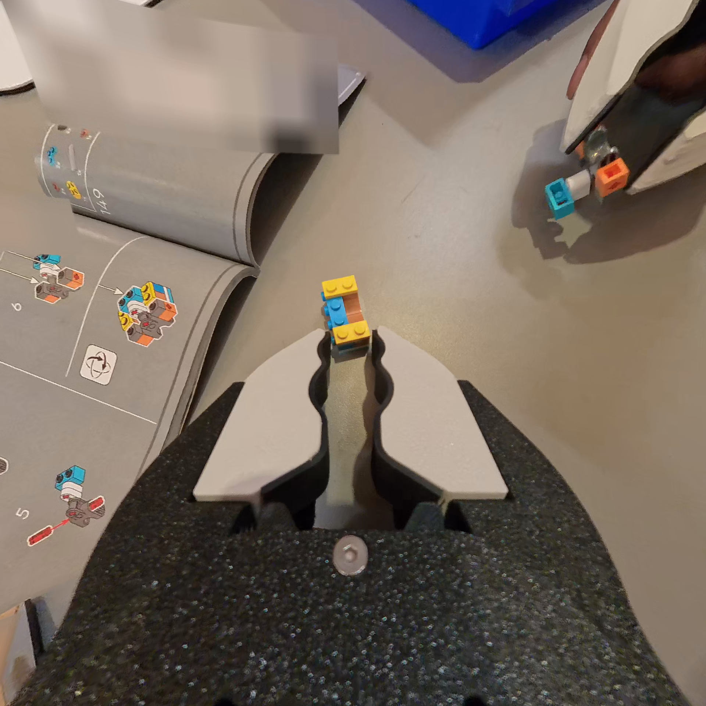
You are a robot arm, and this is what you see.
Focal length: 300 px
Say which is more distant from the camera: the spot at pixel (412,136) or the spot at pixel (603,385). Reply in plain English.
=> Farther: the spot at pixel (412,136)
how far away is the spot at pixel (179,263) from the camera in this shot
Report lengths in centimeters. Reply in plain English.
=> The depth is 14.5 centimeters.
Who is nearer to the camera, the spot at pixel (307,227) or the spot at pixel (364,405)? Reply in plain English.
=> The spot at pixel (364,405) is closer.
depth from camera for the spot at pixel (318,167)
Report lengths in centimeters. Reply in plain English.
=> It's roughly 18.5 centimeters from the lens.
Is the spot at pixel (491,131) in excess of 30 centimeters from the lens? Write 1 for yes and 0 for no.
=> 0
